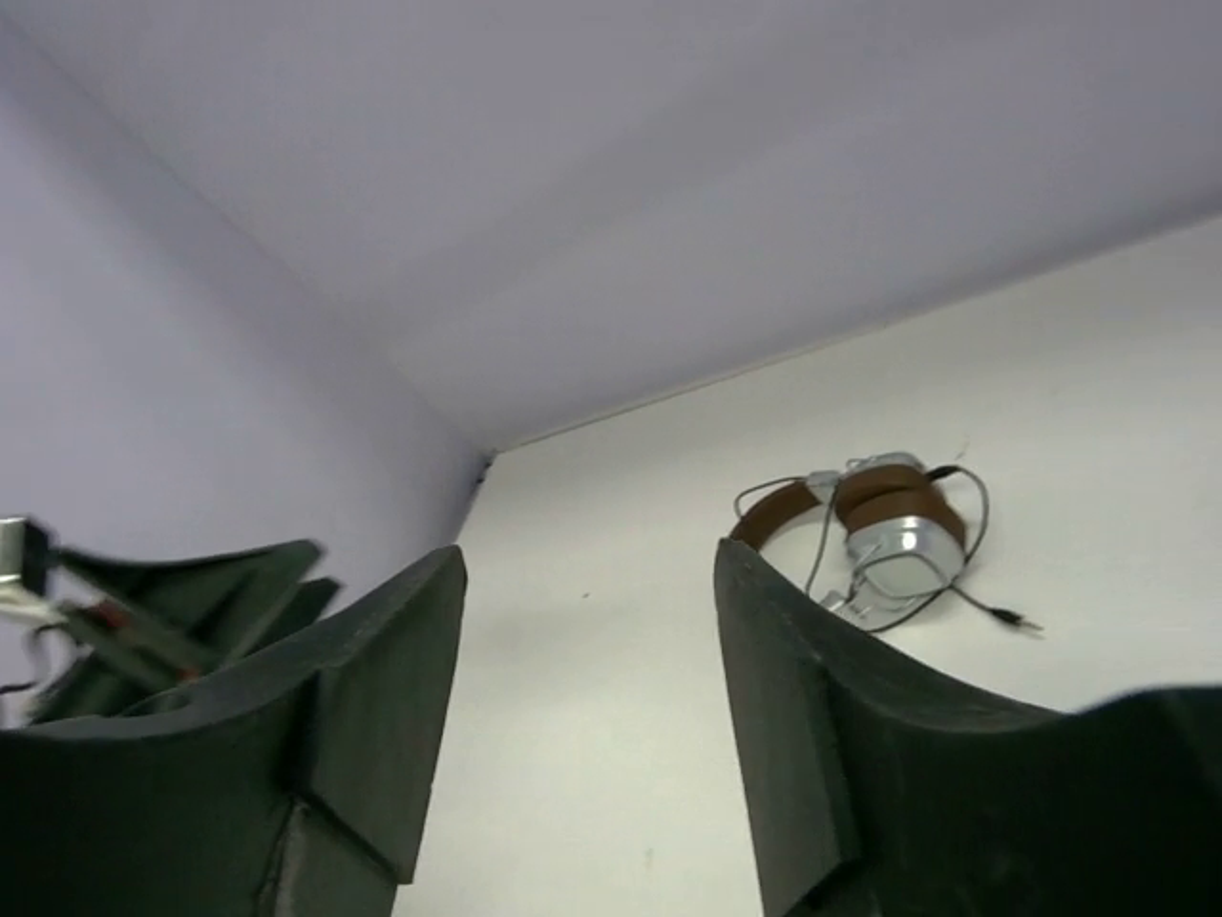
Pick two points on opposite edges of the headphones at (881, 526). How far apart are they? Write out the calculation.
True size: about 12.4 cm
Edges: (881, 455), (883, 629)
Size in pixels = sqrt((883 - 881)^2 + (629 - 455)^2) = 174 px
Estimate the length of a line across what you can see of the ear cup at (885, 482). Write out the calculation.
True size: about 6.1 cm
Edges: (835, 503), (916, 470)
Size in pixels = sqrt((916 - 835)^2 + (503 - 470)^2) = 87 px
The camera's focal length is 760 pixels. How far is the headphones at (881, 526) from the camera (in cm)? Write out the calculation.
Distance = focal length * true size / size in pixels = 760 * 12.4 / 174 = 54.2 cm
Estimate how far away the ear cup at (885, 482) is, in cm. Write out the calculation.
Distance = focal length * true size / size in pixels = 760 * 6.1 / 87 = 53.3 cm
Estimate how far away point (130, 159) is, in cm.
82.2
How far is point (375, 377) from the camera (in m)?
1.013
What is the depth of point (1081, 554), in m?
0.476
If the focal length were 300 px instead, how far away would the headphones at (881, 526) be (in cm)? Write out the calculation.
Distance = focal length * true size / size in pixels = 300 * 12.4 / 174 = 21.4 cm
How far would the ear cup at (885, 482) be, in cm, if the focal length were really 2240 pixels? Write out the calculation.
Distance = focal length * true size / size in pixels = 2240 * 6.1 / 87 = 157.1 cm
